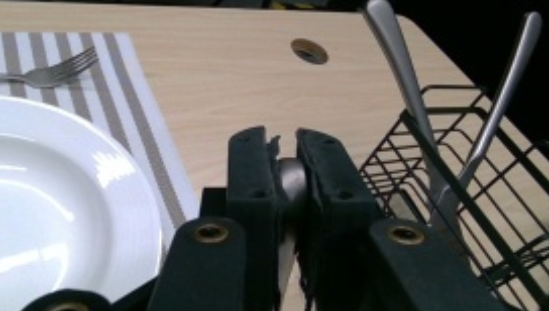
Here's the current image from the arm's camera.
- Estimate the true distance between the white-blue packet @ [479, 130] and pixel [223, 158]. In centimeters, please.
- Not visible.
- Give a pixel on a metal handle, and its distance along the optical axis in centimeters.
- [287, 190], 9.4 centimeters
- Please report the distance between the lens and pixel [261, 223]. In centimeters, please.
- 7.8 centimeters.
